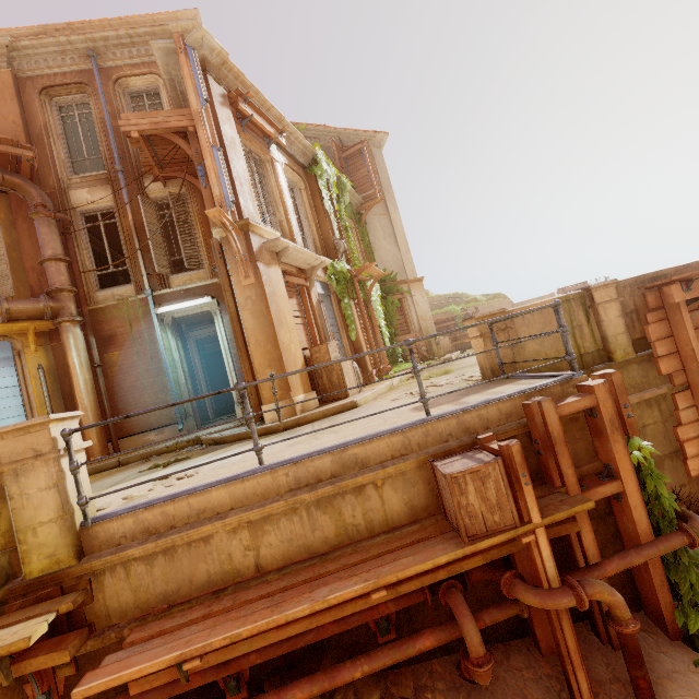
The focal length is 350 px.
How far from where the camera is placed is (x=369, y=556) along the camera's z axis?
3.51 meters

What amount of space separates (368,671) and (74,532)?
3.18 m

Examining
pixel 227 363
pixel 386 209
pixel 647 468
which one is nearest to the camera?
pixel 647 468

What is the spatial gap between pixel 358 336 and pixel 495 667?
33.4 feet

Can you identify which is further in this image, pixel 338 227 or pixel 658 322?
pixel 338 227

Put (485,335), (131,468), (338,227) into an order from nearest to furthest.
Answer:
(485,335), (131,468), (338,227)

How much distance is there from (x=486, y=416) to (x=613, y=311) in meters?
4.36

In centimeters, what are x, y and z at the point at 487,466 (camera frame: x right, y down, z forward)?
(133, 113, 336)

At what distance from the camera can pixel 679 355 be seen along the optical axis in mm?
6508

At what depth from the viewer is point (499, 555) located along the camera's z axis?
365 cm

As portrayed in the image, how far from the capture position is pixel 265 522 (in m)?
3.70

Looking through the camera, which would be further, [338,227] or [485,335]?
[338,227]

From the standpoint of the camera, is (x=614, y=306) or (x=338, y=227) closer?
(x=614, y=306)

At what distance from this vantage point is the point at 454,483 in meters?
3.34

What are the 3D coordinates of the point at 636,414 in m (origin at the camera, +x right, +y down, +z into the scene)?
(5.31, 1.20, 6.48)

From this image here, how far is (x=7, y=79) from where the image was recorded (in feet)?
35.3

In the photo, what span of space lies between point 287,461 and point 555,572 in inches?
112

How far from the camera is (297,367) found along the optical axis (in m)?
8.35

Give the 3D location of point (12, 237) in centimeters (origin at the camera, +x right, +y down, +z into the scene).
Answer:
(-999, -332, 1037)

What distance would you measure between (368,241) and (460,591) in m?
16.7

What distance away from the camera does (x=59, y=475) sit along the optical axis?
351 cm

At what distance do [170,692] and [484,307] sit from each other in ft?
94.7

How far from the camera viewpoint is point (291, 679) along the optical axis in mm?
3424
